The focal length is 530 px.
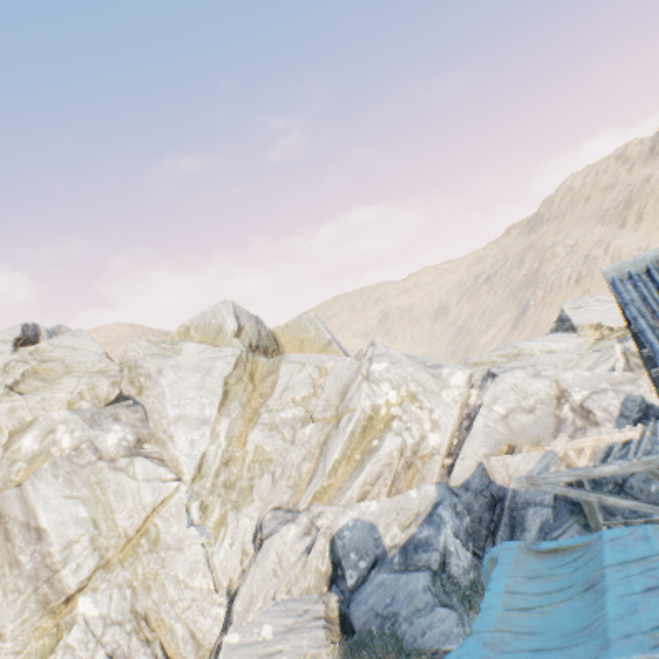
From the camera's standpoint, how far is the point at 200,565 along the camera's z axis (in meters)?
21.9

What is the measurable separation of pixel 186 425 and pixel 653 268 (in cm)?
2187

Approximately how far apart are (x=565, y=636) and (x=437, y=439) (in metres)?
14.4

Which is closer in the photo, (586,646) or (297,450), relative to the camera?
(586,646)

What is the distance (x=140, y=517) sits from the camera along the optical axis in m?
22.8

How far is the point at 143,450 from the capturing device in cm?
2475

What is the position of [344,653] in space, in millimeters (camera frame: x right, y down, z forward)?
(280, 7641, 14046)

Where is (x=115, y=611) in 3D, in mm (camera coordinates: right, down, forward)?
(-8177, 10471, 21281)

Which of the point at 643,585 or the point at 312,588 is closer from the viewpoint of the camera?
the point at 643,585

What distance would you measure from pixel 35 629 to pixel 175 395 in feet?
33.2

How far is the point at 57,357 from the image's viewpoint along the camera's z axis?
30.6 m

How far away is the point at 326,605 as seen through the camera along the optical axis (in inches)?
647

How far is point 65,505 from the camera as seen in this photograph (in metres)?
23.0

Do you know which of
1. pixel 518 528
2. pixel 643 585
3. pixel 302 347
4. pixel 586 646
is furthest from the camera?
pixel 302 347

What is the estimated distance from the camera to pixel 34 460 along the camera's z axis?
24667 millimetres

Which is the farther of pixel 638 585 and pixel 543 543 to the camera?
pixel 543 543

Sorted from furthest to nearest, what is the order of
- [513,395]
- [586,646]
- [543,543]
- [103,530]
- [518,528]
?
[103,530]
[513,395]
[518,528]
[543,543]
[586,646]

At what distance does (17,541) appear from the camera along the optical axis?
902 inches

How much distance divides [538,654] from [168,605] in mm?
18959

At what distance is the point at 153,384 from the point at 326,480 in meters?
11.0

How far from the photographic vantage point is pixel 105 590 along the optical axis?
70.9ft

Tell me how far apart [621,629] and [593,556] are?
6.38 ft

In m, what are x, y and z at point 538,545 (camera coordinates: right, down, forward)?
(3.01, 3.07, 8.49)
